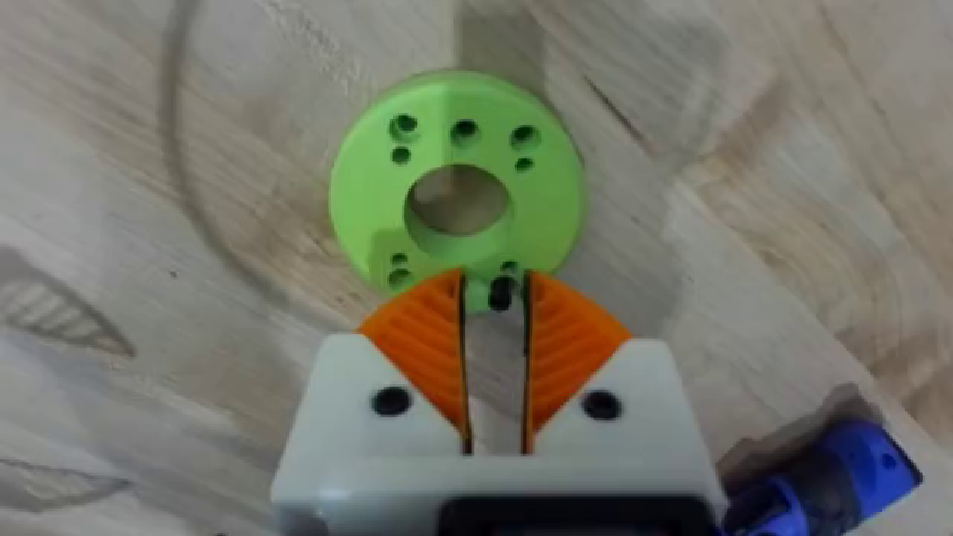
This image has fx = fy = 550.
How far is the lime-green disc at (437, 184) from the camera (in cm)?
18.3
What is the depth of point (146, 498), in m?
0.30
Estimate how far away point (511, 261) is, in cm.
20.4
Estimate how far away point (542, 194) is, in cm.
18.3
